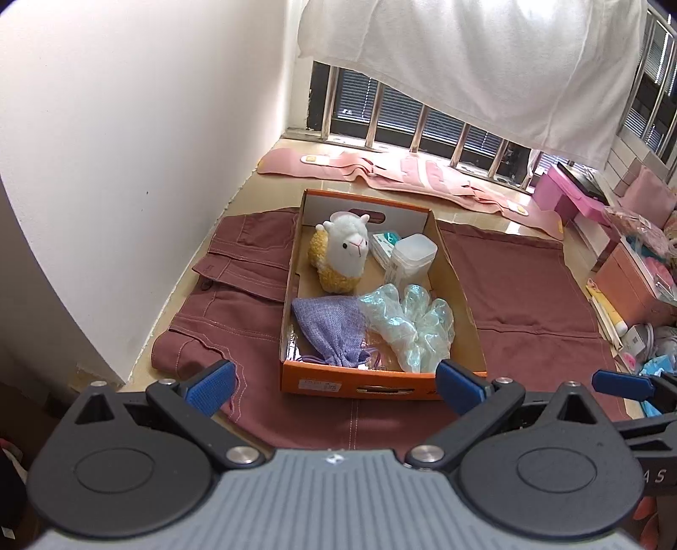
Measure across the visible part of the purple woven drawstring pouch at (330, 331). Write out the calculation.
Actual size: about 7.3 cm
Opposite edges: (305, 335), (365, 327)
Size in pixels = sqrt((365 - 305)^2 + (335 - 327)^2) = 61 px
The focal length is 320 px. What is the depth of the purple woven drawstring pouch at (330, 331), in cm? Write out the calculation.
Distance = focal length * actual size / size in pixels = 320 * 7.3 / 61 = 38.3 cm
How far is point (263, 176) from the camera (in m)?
0.67
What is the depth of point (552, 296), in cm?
51.9
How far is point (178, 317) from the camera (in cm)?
37.3
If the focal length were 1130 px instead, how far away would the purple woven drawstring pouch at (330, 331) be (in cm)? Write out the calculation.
Distance = focal length * actual size / size in pixels = 1130 * 7.3 / 61 = 135.2 cm
